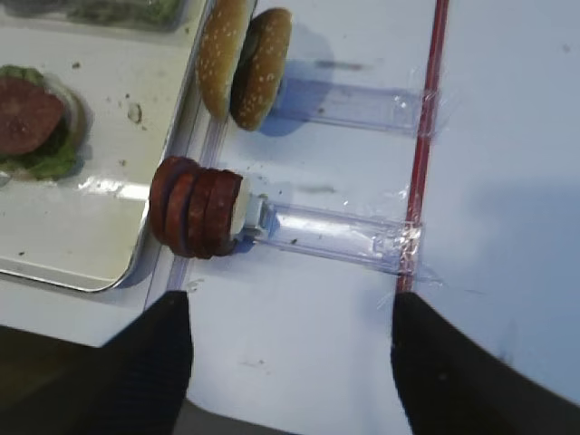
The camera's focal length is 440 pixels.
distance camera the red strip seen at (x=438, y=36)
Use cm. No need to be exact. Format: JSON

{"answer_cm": 37}

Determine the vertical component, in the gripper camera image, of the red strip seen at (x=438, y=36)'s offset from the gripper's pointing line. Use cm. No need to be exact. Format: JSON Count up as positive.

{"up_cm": 7}

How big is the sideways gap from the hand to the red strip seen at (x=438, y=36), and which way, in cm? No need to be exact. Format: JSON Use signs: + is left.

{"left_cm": -12}

